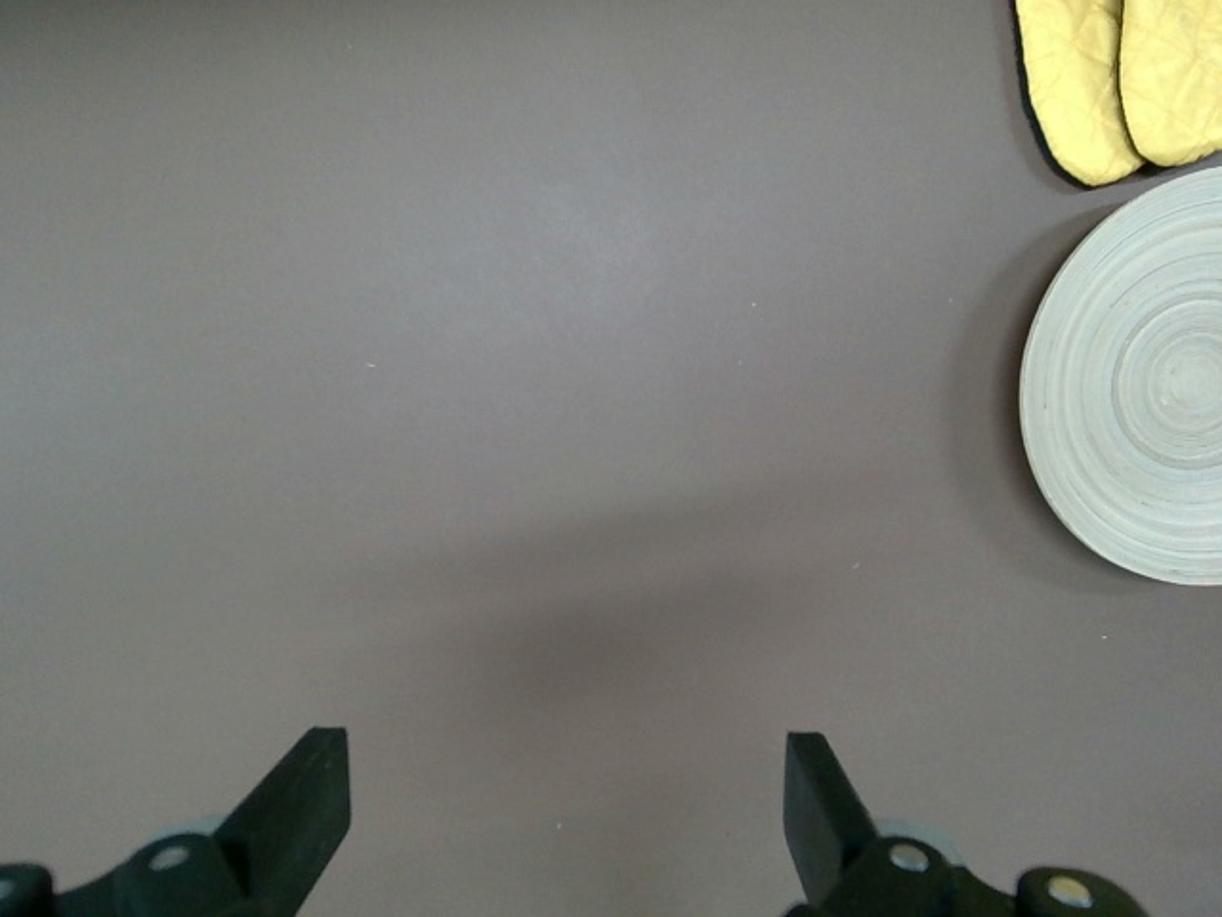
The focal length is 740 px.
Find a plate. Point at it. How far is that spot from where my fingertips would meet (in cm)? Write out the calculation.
Where the fingertips would meet: at (570, 746), depth: about 16.4 cm
Plate: at (1121, 358), depth: about 53.4 cm
Ahead = object depth - fingertip depth = 53.4 - 16.4 = 37.0 cm
Right of the fingertips: about 37.8 cm
Down from the fingertips: about -14.1 cm
Total distance = sqrt(ahead^2 + right^2 + down^2) = sqrt(37.0^2 + 37.8^2 + (-14.1)^2) = 54.7 cm
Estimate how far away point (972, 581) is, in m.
0.573
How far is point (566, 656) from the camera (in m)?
0.568
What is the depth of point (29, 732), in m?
0.566
